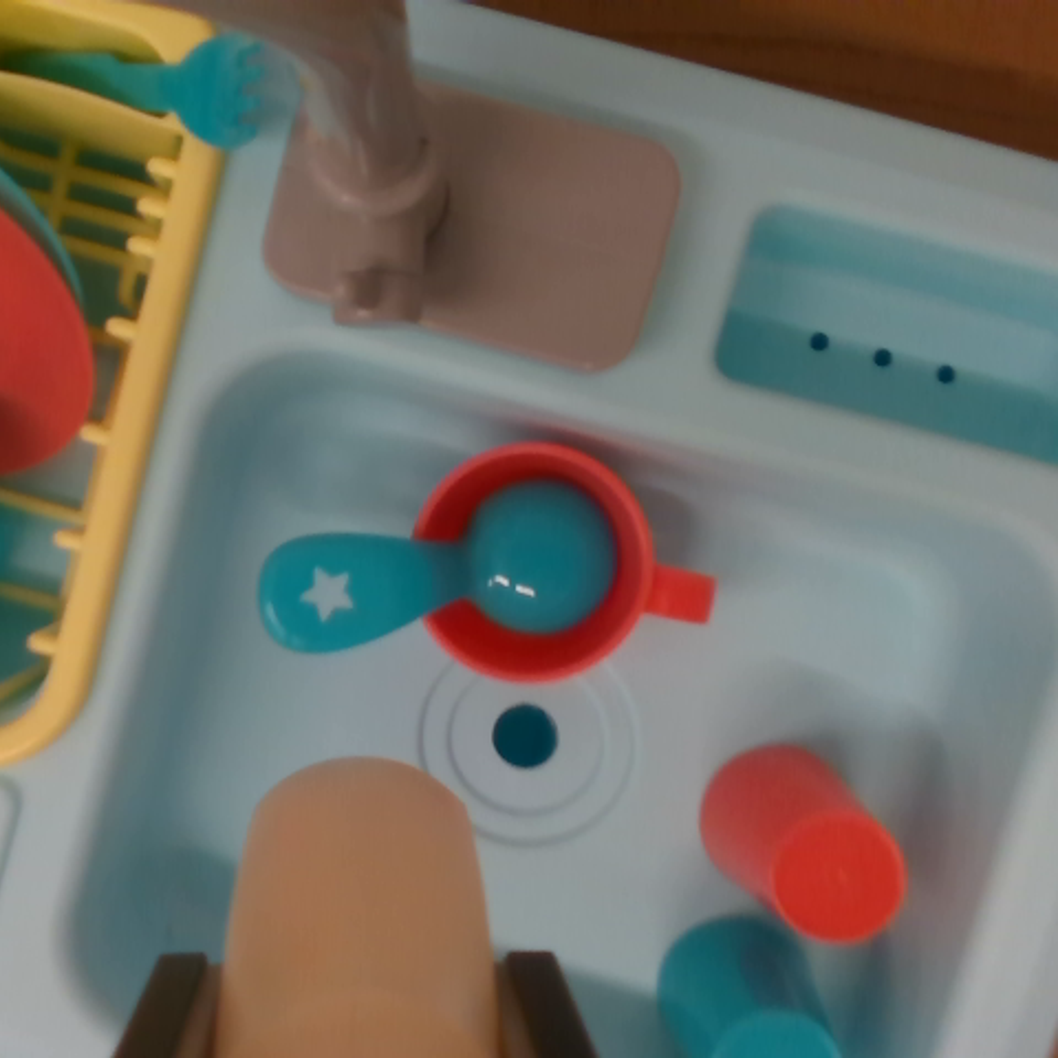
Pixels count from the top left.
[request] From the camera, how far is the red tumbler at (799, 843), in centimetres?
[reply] 31.1
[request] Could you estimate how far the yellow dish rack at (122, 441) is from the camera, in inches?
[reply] 12.0
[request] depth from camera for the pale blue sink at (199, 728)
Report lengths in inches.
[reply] 14.6
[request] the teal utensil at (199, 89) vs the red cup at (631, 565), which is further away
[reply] red cup
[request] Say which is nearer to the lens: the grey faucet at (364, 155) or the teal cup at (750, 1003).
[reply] grey faucet
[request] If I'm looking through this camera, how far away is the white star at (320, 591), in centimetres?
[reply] 31.1
